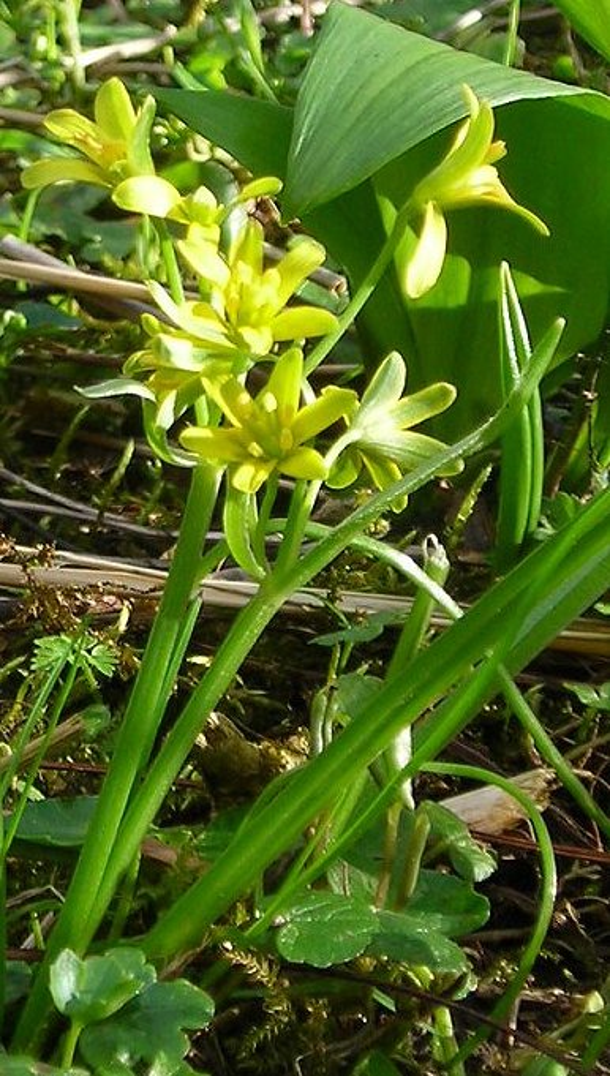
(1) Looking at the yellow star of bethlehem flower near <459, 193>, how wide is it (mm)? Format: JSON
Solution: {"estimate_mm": 19}
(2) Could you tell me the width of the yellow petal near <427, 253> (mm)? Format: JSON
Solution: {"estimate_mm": 4}
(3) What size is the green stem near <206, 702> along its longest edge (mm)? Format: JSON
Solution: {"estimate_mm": 128}
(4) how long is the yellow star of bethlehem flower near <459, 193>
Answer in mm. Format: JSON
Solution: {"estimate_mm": 29}
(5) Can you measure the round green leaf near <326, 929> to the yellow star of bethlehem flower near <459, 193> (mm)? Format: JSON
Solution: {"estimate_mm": 108}
